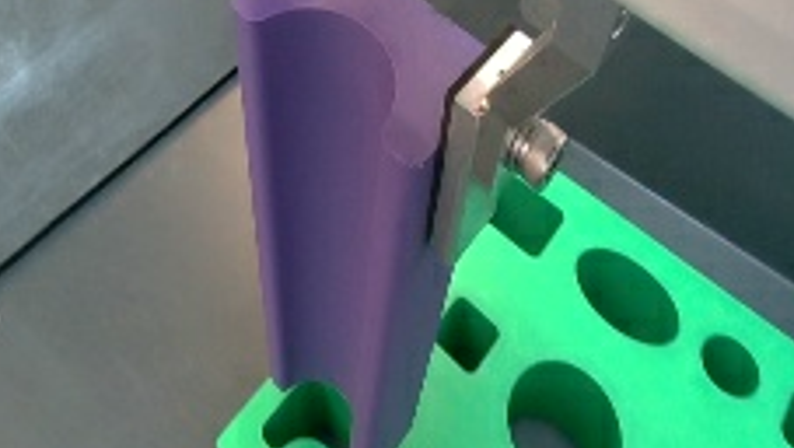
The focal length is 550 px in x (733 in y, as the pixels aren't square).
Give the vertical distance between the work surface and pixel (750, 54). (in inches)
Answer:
Measured up from the work surface, pixel (750, 54) is at 10.1 inches.
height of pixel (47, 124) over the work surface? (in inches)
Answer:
Pixel (47, 124) is 1.4 inches above the work surface.
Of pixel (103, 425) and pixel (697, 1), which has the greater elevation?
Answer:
Of pixel (103, 425) and pixel (697, 1), pixel (697, 1) is higher.
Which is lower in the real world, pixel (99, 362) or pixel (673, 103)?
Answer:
The one that's lower is pixel (99, 362).
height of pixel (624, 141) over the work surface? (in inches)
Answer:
Measured up from the work surface, pixel (624, 141) is at 0.7 inches.
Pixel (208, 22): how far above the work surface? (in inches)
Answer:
Measured up from the work surface, pixel (208, 22) is at 1.1 inches.
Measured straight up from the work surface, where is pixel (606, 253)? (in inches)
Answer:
Pixel (606, 253) is 1.8 inches above the work surface.
